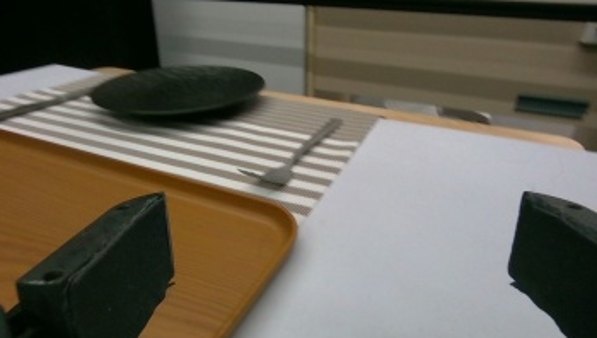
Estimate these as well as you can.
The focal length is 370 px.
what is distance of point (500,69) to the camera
1270 mm
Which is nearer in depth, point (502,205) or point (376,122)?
point (502,205)
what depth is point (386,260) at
223 mm
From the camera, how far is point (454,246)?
234 mm
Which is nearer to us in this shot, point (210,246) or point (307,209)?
point (210,246)
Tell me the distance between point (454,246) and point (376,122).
217 mm
